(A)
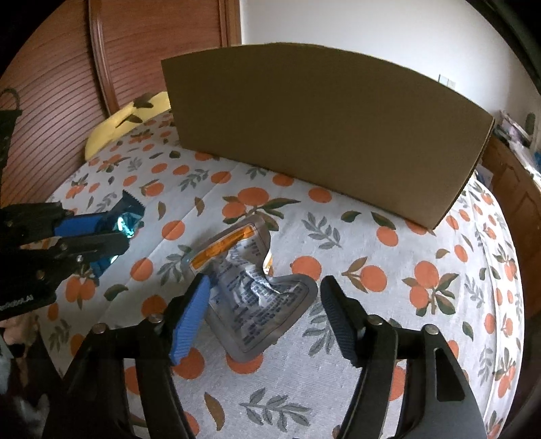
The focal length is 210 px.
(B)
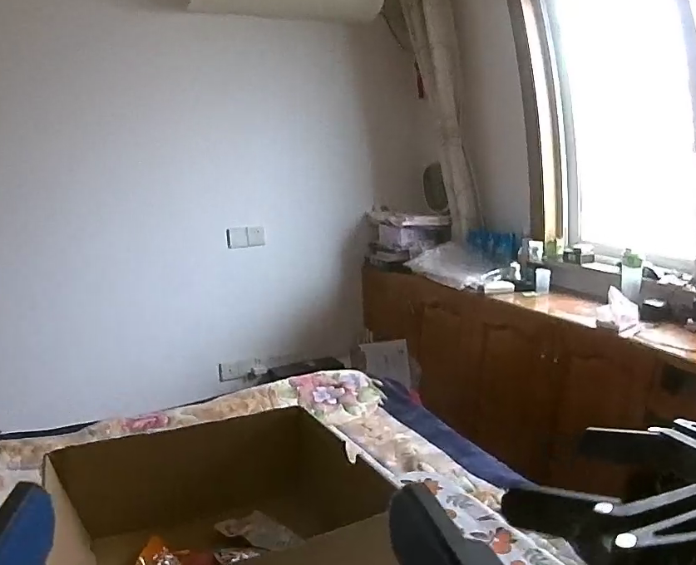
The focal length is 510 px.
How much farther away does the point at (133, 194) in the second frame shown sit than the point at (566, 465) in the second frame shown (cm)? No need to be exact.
40
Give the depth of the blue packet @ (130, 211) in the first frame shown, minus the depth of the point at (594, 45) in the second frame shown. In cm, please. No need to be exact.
-170
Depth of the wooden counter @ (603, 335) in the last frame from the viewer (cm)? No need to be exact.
141
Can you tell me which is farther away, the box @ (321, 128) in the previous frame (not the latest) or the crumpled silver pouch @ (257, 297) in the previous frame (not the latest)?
box
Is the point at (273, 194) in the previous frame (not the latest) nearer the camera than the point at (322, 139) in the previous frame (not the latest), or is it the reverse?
point at (322, 139) in the previous frame (not the latest)
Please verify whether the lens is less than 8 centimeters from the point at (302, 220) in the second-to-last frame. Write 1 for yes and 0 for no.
0
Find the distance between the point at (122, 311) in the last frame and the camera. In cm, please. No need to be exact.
198
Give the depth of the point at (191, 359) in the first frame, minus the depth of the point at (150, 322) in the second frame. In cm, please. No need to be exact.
-196
